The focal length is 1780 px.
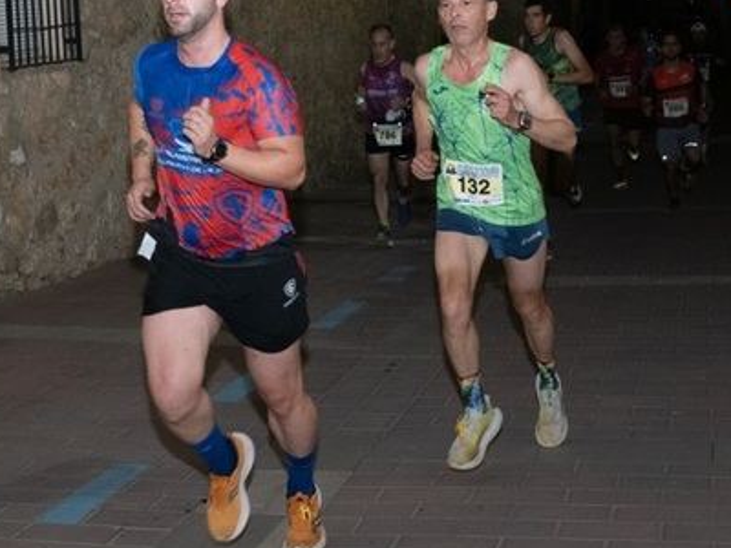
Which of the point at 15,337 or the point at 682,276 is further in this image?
the point at 682,276

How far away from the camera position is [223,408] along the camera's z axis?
8.07 meters

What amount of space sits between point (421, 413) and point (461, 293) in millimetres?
1236

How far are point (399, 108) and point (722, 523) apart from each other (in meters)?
8.39

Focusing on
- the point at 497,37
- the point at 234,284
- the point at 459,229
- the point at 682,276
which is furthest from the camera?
the point at 497,37

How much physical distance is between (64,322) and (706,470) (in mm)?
4821

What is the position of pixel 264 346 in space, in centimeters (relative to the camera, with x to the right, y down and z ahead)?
(-31, 22, 551)

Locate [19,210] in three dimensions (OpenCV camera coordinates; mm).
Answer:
(-2224, -403, 11357)

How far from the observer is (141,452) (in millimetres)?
7223

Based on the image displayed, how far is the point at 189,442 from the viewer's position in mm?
5664

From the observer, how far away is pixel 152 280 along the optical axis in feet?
18.1

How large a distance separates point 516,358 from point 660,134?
7.65m

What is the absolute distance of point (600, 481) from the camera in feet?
21.6

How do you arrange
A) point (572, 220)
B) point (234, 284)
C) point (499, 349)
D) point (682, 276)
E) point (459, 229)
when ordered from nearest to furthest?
1. point (234, 284)
2. point (459, 229)
3. point (499, 349)
4. point (682, 276)
5. point (572, 220)

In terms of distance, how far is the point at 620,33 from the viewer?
18.9m

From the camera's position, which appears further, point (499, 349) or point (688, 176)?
point (688, 176)

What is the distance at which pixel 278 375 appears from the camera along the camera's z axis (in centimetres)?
554

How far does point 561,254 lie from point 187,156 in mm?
8098

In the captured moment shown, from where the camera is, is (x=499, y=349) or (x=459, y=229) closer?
(x=459, y=229)

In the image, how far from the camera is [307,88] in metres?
18.4

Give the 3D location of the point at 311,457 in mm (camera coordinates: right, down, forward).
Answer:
(-173, 589, 5737)

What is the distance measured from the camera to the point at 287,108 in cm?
537

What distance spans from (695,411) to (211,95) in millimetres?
3237
